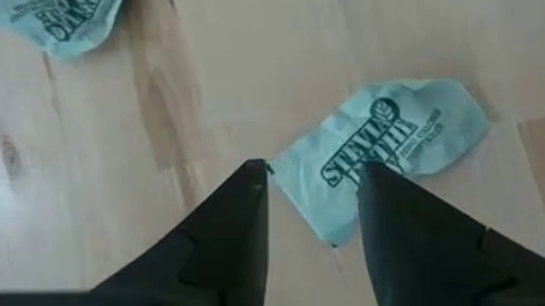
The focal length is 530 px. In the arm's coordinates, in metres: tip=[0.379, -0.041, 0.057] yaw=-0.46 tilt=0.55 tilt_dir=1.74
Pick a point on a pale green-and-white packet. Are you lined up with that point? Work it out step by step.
Pale green-and-white packet: pixel (409, 122)
Where the gripper would land: (357, 169)
Error right in the picture ≈ 0.016 m
Error up in the picture ≈ 0.013 m
Picture right, in the arm's axes = (cos(yaw), sin(yaw)) = (cos(-0.46), sin(-0.46)) = (0.896, -0.444)
Picture up, in the arm's axes = (-sin(yaw), cos(yaw)) = (0.444, 0.896)
Move = error right × picture right + error up × picture up = 0.016 × (0.896, -0.444) + 0.013 × (0.444, 0.896) = (0.020, 0.005) m
New position = tip + move = (0.379, -0.041) + (0.020, 0.005) = (0.399, -0.036) m
Length of the move = √(0.020² + 0.005²) = 0.021 m
Lined up (within 0.02 m)? 0.021 ≥ 0.02, so no
